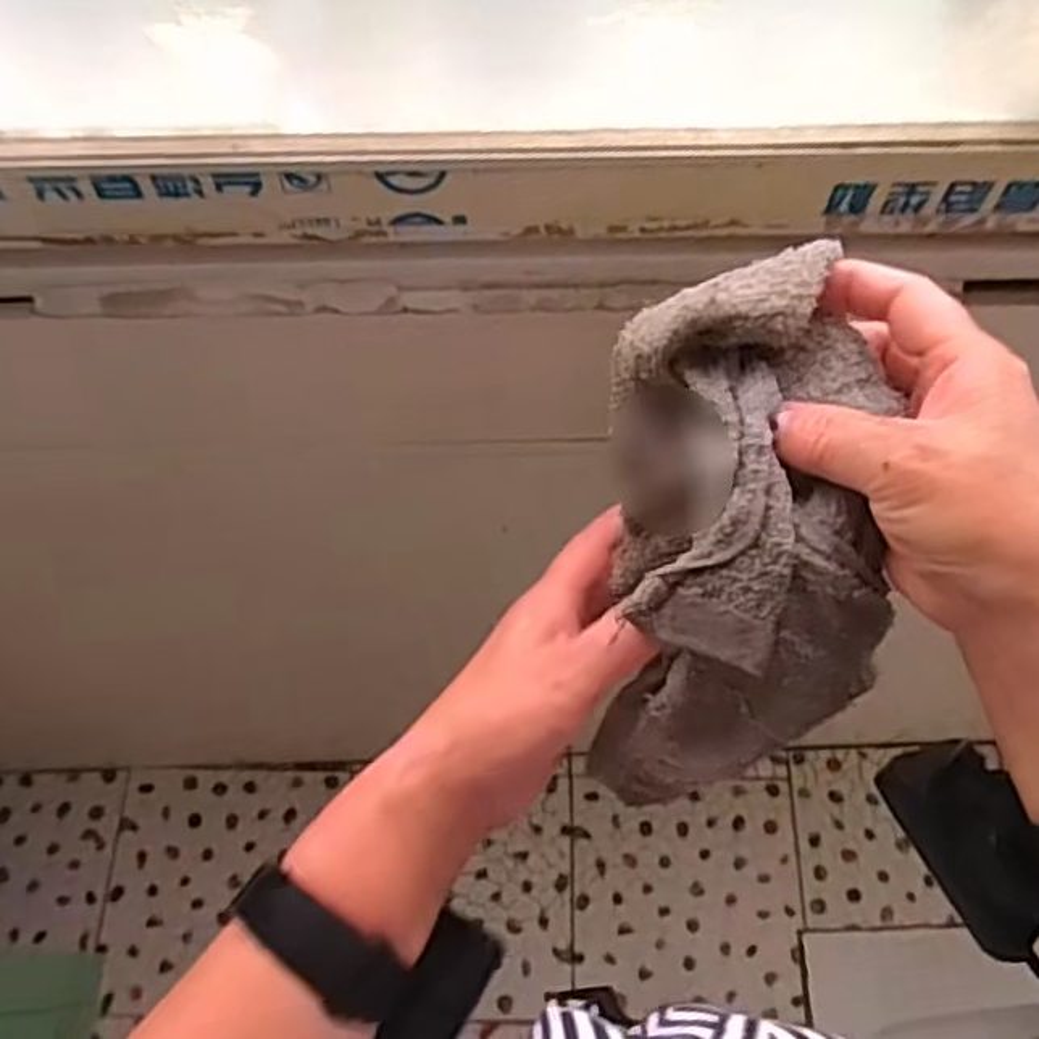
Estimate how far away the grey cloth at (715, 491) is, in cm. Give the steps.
Edges: (761, 259), (726, 781)
Actual span ≈ 19.4 cm
Span in pixels = √((761 - 726)² + (781 - 259)²) = 523 px
Focal length ≈ 960 px
Depth = focal length · actual span / span in pixels = 960 · 19.4 / 523 = 35.6 cm
